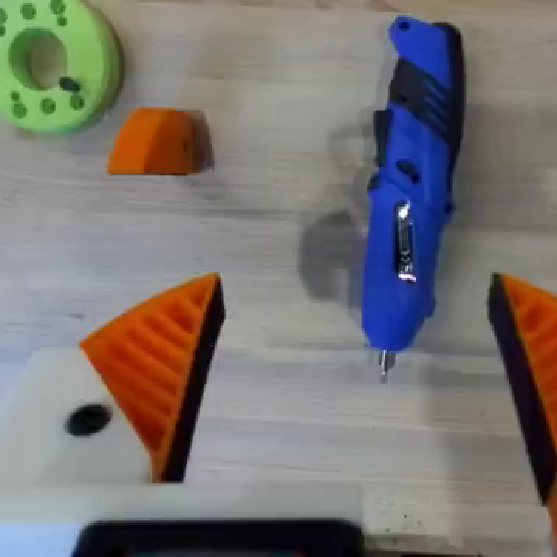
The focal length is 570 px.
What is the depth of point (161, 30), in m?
0.37
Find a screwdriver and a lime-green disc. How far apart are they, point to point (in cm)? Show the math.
Screwdriver: pixel (418, 124), depth ≈ 33.5 cm
Lime-green disc: pixel (61, 107), depth ≈ 35.7 cm
Gap across the image ≈ 22.4 cm
Depth gap = 35.7 - 33.5 = 2.2 cm
Total distance = √(gap across the image² + depth gap²) = √(22.4² + 2.2²) = 22.5 cm
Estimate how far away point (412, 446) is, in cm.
41.1
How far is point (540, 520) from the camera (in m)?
0.42
